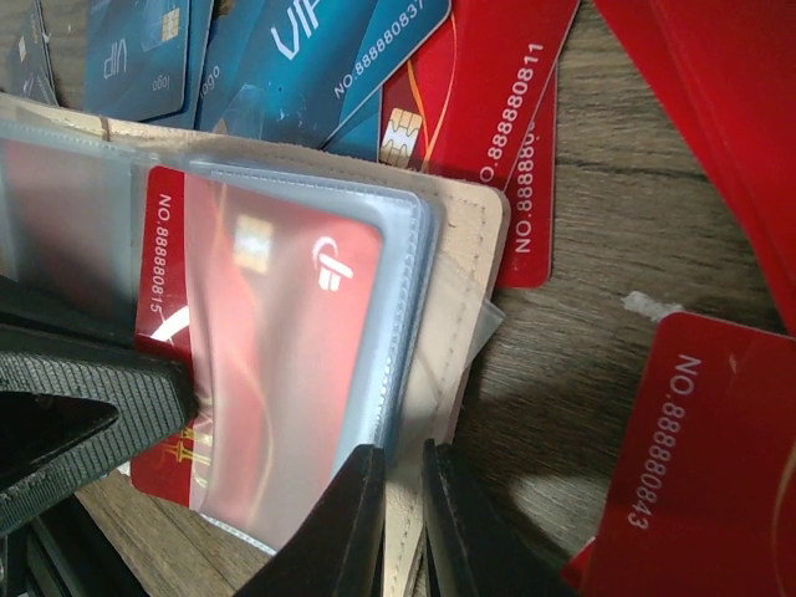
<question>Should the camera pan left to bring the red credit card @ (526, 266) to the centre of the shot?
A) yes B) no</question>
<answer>B</answer>
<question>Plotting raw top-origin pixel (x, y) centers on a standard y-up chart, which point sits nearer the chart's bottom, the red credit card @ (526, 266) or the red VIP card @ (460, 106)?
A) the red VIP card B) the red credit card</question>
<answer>A</answer>
